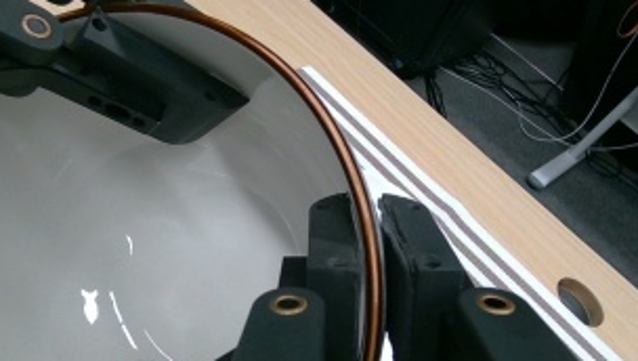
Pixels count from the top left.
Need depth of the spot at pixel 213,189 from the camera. Approximately 14.5 centimetres.
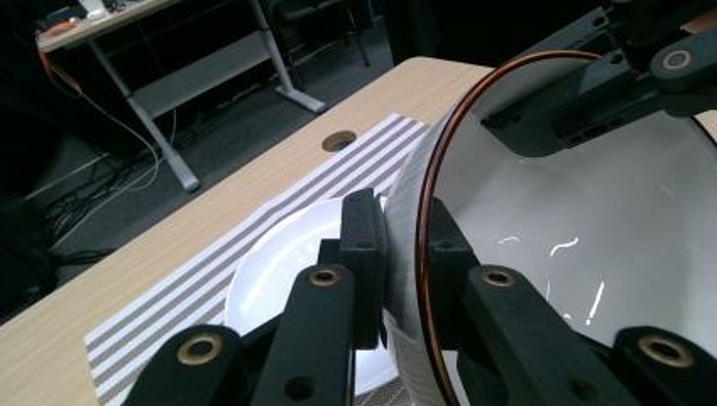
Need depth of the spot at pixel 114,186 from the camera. Approximately 188.2 centimetres.
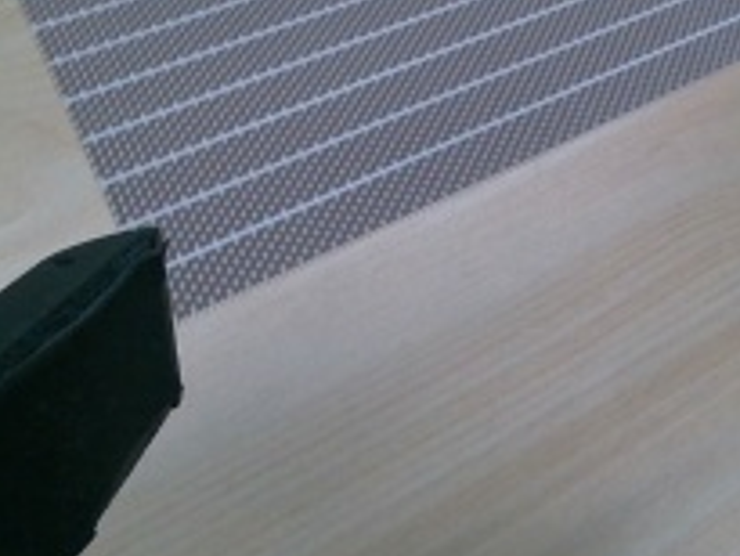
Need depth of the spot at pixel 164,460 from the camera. Approximately 15.3 centimetres.
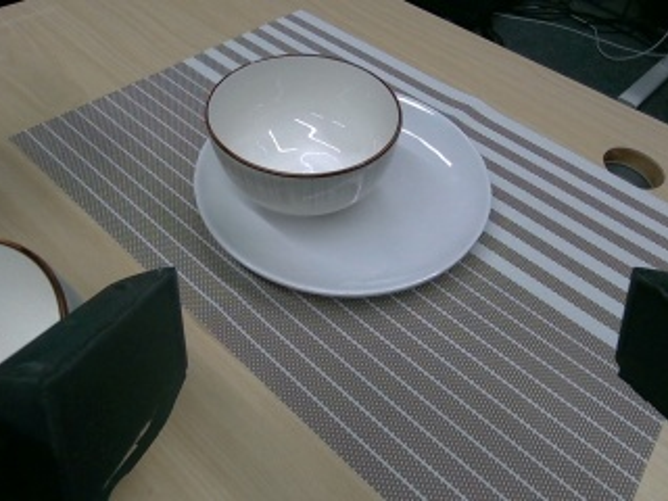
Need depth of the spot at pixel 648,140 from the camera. Approximately 38.1 centimetres.
